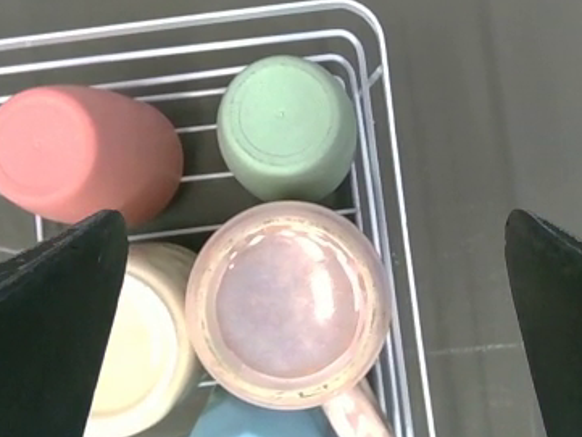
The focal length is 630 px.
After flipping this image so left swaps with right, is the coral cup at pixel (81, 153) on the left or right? Right.
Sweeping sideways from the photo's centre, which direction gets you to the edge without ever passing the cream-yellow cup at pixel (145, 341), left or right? Right.
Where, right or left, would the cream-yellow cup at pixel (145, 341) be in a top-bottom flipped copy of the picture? Left.
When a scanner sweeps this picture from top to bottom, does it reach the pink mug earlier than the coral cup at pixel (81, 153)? No.
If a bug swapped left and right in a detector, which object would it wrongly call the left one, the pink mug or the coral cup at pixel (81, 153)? The pink mug.
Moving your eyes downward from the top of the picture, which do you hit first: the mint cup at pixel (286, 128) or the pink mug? The mint cup.
